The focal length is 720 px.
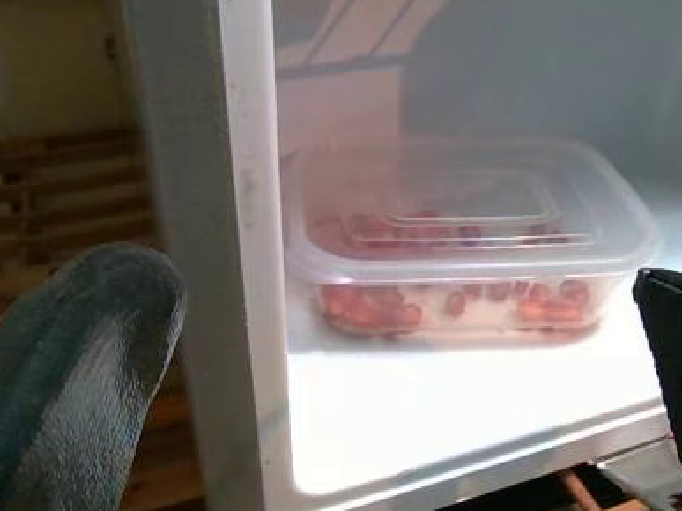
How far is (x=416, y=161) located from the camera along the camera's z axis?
428 millimetres

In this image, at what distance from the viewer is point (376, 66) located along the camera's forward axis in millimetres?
417

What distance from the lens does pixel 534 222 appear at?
0.369 meters

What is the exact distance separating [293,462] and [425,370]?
0.274ft

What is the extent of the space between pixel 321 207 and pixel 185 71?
8.06 inches

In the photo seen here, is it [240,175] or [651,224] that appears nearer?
[240,175]

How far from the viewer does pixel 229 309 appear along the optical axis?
22.2 centimetres

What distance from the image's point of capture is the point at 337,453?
0.307m

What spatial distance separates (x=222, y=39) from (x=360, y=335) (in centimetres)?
20.9

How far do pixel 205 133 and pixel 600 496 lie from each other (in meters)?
0.269

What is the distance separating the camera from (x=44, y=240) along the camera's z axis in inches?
19.40

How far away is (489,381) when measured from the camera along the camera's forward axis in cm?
34.5

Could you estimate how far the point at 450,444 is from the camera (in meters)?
0.314

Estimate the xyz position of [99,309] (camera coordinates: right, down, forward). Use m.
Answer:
(-0.025, 0.006, 0.075)

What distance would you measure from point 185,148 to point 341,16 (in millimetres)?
234

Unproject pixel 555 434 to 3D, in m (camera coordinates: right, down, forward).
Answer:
(0.097, 0.081, 0.325)

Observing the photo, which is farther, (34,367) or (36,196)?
(36,196)

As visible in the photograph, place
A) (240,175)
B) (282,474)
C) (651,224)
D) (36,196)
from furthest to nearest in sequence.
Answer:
(36,196), (651,224), (282,474), (240,175)

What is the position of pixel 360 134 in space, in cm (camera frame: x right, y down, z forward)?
(1.2, -7.4, 43.3)

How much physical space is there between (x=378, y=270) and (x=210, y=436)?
0.114m

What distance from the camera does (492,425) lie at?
1.064 ft

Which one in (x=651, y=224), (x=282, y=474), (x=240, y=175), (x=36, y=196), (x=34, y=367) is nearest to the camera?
(x=34, y=367)

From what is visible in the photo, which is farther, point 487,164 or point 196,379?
point 487,164
